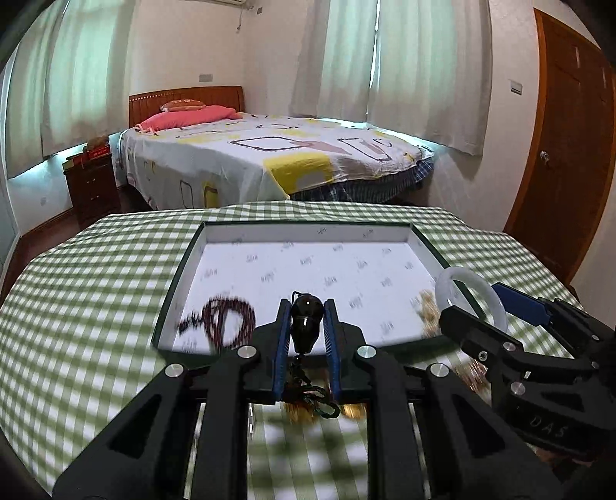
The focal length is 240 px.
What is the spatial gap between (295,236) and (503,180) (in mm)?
1650

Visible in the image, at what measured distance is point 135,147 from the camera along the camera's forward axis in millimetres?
1133

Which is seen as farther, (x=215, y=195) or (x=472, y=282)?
(x=215, y=195)

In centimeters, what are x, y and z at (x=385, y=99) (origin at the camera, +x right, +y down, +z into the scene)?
(56.7, -109.4, 142.0)

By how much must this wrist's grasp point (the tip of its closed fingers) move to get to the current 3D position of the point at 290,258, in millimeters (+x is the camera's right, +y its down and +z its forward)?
(-24, -21, 191)

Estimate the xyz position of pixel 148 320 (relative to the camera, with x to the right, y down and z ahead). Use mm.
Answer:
(-174, 79, 207)

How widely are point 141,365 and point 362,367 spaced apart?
211mm

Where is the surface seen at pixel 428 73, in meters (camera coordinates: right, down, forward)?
(0.810, -1.174, 1.111)

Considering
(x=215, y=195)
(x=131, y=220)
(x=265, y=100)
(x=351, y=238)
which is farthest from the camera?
(x=265, y=100)

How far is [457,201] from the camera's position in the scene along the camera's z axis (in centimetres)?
146.8

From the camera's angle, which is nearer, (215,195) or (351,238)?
(351,238)

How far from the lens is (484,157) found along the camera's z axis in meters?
1.201

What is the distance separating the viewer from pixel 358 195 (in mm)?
830

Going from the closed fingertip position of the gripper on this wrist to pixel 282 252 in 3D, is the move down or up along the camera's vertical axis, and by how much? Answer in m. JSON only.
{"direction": "up", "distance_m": 0.029}

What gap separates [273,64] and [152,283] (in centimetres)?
263.5

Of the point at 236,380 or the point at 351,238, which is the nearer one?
the point at 236,380

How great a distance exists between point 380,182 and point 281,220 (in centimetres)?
72.1

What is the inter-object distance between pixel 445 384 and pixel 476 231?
535mm

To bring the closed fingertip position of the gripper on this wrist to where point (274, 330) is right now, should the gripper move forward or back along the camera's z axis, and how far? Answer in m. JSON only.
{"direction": "back", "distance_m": 0.040}

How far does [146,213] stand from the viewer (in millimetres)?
458

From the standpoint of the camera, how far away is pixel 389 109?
1.437m

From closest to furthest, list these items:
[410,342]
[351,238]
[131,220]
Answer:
[410,342]
[351,238]
[131,220]

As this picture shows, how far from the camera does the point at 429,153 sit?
139.6cm

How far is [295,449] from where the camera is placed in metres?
0.128

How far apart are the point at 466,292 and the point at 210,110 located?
7.461 ft

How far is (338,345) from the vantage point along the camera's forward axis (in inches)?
3.21

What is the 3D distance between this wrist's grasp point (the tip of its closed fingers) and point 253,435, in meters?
0.115
